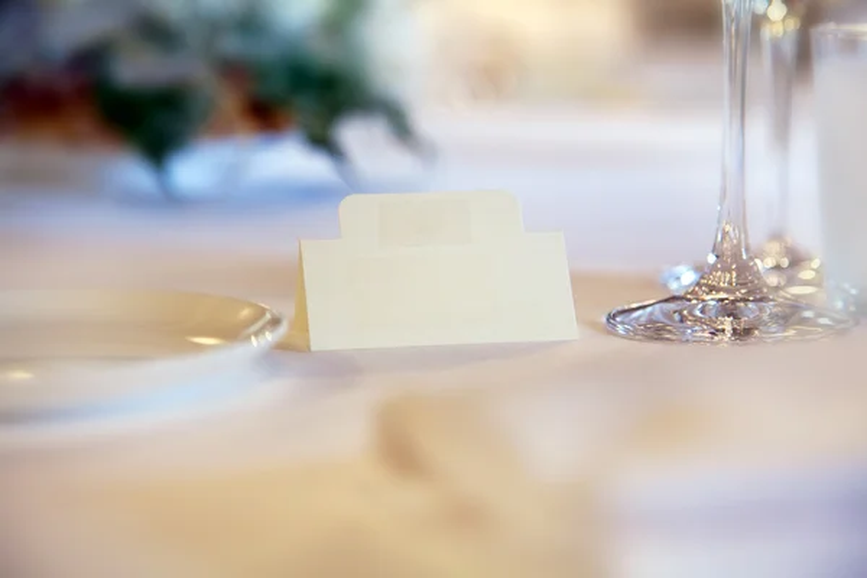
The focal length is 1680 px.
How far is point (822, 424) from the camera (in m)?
0.440
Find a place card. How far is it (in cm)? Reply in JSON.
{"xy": [431, 275], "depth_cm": 50.6}
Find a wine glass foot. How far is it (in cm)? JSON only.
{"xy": [724, 321], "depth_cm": 52.2}
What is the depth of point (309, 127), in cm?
81.1
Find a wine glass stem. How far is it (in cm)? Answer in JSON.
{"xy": [779, 111], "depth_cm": 66.0}
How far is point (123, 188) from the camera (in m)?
0.873
